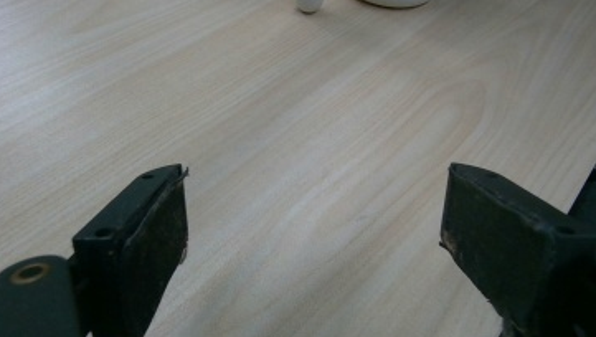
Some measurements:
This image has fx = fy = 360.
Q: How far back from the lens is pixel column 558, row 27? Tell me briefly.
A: Looks like 228 mm.
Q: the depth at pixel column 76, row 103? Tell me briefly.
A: Around 163 mm.
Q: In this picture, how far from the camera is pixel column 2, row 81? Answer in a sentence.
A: It's about 166 mm away.
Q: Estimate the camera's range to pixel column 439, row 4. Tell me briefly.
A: 232 mm or so.
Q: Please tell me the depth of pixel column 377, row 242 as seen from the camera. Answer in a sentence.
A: It's roughly 136 mm from the lens.
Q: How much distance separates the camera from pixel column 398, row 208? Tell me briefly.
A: Roughly 144 mm.
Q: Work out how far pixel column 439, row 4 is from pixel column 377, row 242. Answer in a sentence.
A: They're about 177 mm apart.
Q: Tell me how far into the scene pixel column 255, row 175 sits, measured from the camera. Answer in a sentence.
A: It's 148 mm away.
